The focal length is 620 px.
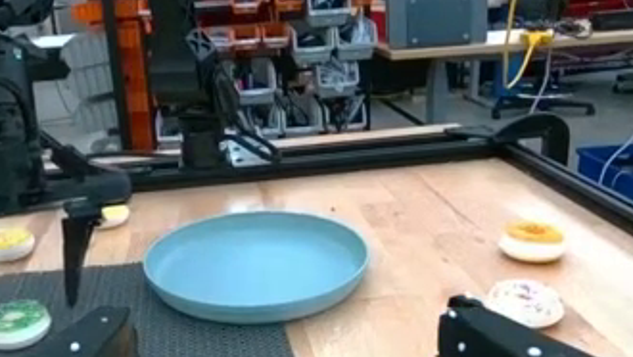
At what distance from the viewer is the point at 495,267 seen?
1.672ft

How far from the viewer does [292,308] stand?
42.9 cm

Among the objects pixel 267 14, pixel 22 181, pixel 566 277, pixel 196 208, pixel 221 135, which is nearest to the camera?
pixel 22 181

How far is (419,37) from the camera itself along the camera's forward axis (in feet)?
8.000

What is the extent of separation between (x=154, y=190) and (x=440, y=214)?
0.324m

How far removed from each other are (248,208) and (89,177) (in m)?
0.247

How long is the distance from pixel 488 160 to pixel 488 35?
1916 millimetres

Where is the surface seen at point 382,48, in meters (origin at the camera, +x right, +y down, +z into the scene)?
(0.235, -0.480, 2.426)

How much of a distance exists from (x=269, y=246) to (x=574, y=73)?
4625 mm

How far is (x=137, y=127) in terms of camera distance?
2.313 m

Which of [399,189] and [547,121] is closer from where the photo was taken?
[399,189]

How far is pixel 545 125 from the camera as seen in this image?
79.6cm

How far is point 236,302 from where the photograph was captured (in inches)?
18.14

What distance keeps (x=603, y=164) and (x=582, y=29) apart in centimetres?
61.1

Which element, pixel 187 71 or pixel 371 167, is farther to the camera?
pixel 371 167

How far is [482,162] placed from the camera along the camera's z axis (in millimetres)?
772

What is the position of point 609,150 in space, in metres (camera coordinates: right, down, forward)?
(1.327, -0.120, 3.088)

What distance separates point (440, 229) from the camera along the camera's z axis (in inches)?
23.15

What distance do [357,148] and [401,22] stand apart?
1.715m

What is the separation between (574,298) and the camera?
1.510 ft

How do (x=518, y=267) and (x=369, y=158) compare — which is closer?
(x=518, y=267)

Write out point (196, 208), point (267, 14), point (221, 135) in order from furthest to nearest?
1. point (267, 14)
2. point (221, 135)
3. point (196, 208)

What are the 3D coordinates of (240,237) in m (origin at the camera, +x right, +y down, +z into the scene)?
(-0.071, 0.054, 0.566)
